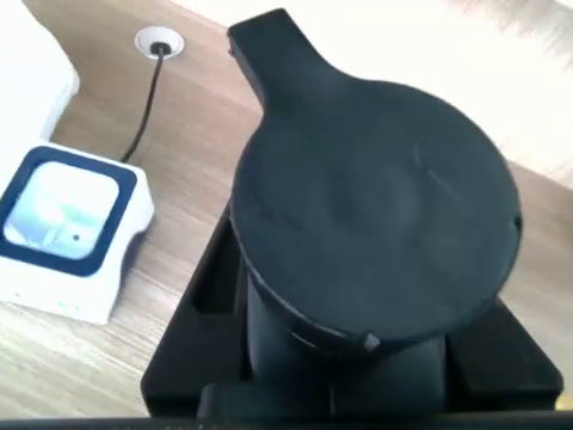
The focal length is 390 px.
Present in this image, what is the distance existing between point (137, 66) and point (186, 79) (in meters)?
0.057

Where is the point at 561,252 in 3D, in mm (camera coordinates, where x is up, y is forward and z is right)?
(-44, 457, 326)

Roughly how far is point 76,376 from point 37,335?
1.81 inches

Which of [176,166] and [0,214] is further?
[176,166]

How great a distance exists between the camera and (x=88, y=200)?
29.8 cm

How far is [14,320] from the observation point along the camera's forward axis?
0.298 meters

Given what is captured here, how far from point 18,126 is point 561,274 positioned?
0.565 m

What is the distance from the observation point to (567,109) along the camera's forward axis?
0.406 m

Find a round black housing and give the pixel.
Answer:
[370, 227]

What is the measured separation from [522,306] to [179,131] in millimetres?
409

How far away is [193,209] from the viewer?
37.8 cm

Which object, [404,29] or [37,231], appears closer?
[37,231]

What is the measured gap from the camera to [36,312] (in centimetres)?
30.5

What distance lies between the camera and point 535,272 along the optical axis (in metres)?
0.434

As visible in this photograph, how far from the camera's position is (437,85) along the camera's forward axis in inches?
17.60

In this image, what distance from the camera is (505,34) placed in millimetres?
377

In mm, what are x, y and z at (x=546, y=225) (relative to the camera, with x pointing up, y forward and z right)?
(-12, 473, 318)

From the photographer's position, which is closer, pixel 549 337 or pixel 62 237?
pixel 62 237
